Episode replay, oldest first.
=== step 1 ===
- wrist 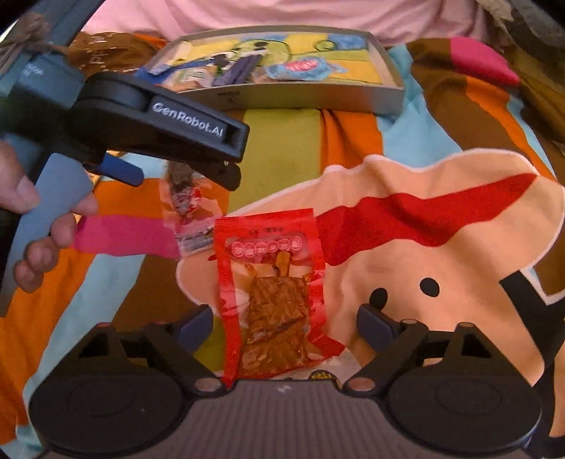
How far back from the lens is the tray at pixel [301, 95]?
0.232 m
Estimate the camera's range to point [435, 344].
0.077 m
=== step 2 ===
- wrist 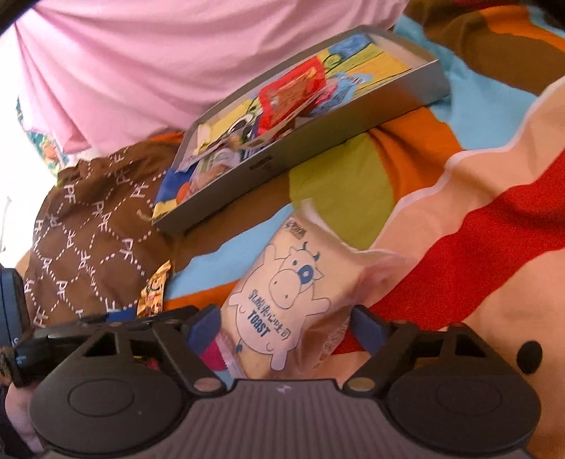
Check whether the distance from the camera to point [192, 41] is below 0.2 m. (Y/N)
N
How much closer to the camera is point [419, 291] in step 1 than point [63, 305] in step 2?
0.153 m
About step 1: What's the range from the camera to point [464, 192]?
0.171 m
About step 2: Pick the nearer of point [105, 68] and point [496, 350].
point [496, 350]
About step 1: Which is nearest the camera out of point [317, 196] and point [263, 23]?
point [317, 196]
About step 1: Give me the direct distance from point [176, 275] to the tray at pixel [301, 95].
0.204 m
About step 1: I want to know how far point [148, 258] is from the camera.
0.193 m
